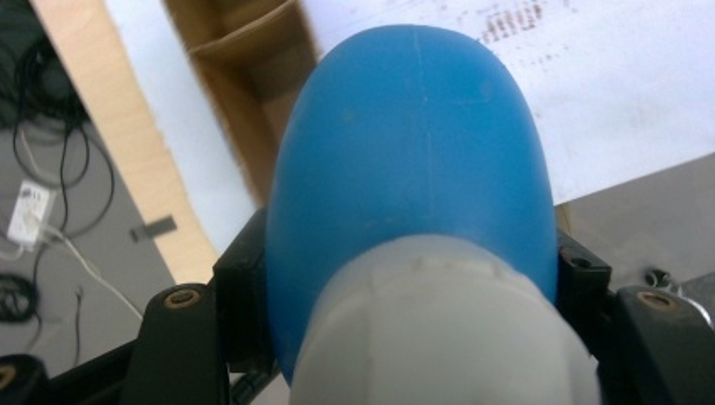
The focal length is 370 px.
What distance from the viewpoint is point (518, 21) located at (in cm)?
44.3

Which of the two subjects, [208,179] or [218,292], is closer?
[218,292]

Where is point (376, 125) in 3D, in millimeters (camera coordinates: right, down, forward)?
(4, -15, 73)

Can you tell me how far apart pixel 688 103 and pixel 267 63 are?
54.2 cm

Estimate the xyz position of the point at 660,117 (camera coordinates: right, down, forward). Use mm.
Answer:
(395, -112, 474)

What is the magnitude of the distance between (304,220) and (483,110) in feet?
0.142

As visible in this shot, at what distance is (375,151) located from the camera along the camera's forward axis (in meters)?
0.072

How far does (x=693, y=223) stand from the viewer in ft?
3.641

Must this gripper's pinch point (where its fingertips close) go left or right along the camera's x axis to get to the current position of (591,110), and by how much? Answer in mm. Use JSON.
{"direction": "right", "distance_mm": 291}

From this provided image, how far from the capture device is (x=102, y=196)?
1216mm

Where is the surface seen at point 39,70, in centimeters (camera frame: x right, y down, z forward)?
(-97.5, -40.8, 111.4)

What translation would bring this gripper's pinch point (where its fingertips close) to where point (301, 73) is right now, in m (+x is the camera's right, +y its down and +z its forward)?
(-0.080, -0.169, 0.343)

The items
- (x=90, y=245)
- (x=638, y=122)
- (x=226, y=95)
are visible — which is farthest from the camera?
(x=90, y=245)

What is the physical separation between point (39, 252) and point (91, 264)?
18.1 cm

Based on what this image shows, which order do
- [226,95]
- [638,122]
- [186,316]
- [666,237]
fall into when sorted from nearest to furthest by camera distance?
[186,316] → [226,95] → [638,122] → [666,237]

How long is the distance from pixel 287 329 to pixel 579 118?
513 millimetres

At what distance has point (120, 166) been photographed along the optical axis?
499mm

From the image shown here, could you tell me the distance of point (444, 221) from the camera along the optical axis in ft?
0.226

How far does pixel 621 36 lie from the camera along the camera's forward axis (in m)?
0.450

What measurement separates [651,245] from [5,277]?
2165 millimetres

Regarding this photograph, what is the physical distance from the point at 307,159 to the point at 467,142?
0.107ft

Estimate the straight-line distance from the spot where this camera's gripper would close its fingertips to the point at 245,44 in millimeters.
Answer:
287

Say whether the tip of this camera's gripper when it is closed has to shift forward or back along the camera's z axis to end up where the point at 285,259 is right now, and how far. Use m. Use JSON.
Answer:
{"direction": "back", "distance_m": 0.038}

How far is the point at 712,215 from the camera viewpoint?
1.100 meters

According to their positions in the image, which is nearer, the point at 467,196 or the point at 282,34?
the point at 467,196

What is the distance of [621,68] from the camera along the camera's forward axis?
1.505 feet

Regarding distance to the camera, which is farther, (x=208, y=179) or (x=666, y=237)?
(x=666, y=237)
